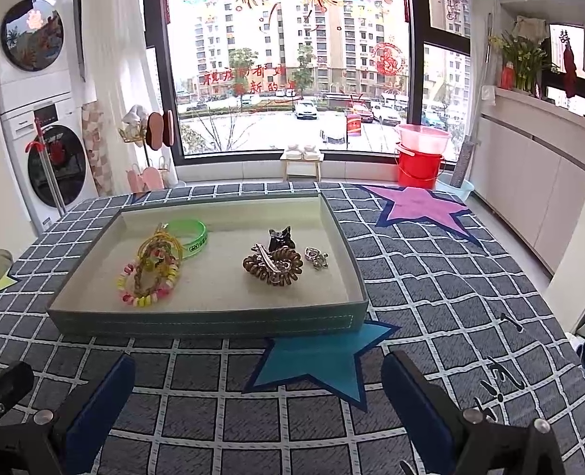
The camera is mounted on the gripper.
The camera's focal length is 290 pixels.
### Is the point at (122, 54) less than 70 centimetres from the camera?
no

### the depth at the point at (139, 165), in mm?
1812 millimetres

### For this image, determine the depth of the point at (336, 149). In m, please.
2.082 metres

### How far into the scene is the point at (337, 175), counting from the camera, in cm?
208.5 centimetres

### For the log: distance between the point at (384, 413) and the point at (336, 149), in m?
2.077 metres

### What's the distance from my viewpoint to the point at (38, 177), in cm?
109.3 centimetres

